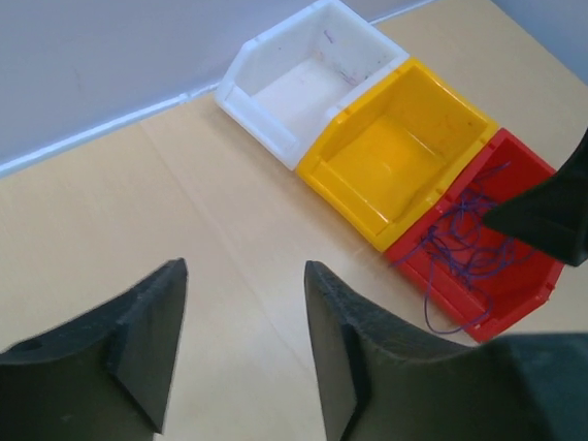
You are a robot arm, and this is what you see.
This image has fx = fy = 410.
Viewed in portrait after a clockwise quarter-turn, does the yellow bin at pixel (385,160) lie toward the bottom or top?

bottom

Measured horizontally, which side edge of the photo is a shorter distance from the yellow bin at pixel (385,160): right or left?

right

